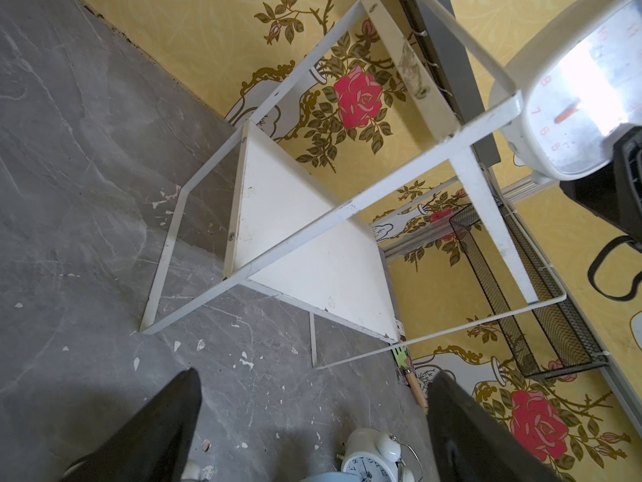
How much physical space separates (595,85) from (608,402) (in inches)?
29.62

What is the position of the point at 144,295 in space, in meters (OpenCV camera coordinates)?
(-0.201, 0.058, 0.296)

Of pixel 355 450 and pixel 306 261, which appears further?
pixel 355 450

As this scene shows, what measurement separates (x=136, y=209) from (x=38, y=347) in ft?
0.540

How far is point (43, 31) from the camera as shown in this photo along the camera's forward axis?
319mm

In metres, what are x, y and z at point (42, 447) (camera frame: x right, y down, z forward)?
(-0.212, 0.146, 0.198)

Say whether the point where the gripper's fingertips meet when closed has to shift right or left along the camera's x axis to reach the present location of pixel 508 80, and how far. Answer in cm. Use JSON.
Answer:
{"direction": "right", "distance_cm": 8.9}

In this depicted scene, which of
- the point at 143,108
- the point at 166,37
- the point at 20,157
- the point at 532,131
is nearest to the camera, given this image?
the point at 532,131

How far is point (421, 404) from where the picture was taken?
707 millimetres

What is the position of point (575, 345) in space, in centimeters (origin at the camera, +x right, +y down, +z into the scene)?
(56.0, 21.6, 62.9)

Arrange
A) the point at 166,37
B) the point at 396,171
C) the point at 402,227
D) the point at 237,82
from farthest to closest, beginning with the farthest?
the point at 402,227
the point at 237,82
the point at 166,37
the point at 396,171

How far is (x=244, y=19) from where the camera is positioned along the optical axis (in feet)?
1.500

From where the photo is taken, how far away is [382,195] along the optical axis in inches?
5.84

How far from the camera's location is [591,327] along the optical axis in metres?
0.634

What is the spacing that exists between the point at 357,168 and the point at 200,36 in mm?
454

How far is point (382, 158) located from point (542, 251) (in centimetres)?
48.6

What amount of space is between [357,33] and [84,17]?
0.444m

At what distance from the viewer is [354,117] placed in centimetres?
62.9

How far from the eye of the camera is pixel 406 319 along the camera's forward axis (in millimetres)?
933

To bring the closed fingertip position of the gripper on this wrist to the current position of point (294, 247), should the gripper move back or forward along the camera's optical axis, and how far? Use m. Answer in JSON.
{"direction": "forward", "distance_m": 0.083}

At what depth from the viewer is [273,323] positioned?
1.432 ft

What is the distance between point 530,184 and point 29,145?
1098mm

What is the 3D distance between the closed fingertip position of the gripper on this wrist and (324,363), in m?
0.432

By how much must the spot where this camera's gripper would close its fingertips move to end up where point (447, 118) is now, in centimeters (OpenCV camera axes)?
(6.4, -10.2, 3.3)

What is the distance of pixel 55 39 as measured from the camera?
0.328 meters

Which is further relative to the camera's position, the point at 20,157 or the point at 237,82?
the point at 237,82
